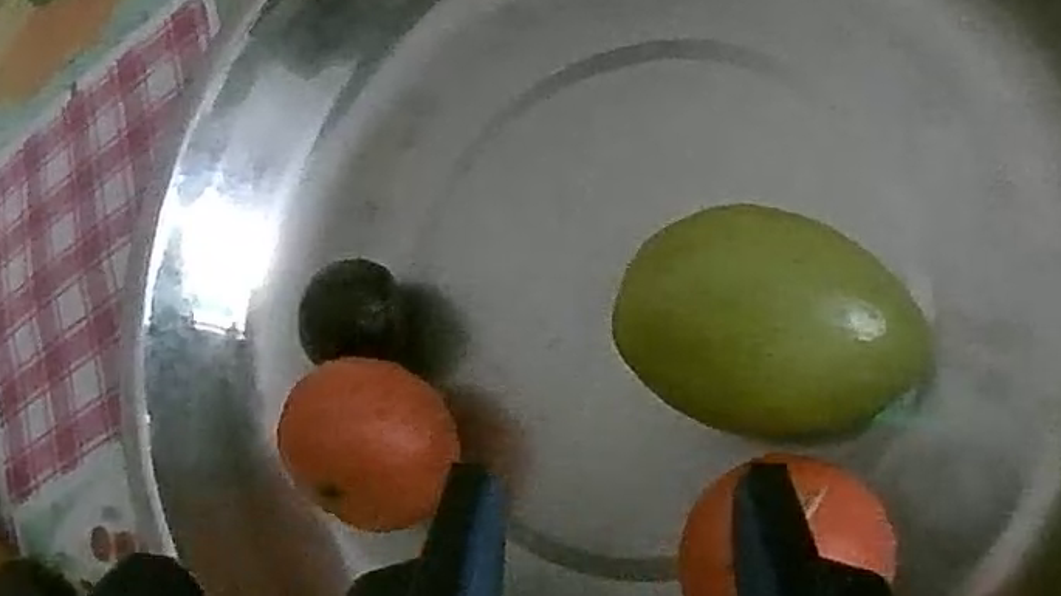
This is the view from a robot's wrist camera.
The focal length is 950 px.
> If this photo is mirrored horizontally, which side of the green fruit @ x=755, y=319 will the orange @ x=367, y=438 be on, left or right?
right
> If I exchange the positions of the orange @ x=367, y=438 and the green fruit @ x=755, y=319, which way does the orange @ x=367, y=438 travel in this photo, left or right?
right
